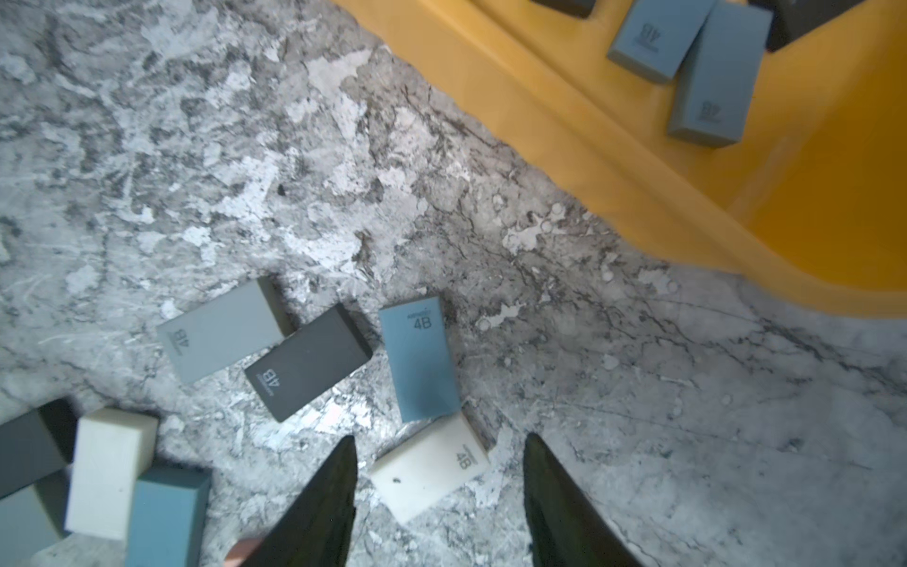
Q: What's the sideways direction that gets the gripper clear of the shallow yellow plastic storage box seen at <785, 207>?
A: Left.
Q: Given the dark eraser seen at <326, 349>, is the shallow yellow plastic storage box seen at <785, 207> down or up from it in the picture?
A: Up.
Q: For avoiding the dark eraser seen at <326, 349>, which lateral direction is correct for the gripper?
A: Right.
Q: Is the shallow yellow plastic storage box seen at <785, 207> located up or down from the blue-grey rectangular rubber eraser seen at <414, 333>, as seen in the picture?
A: Up.
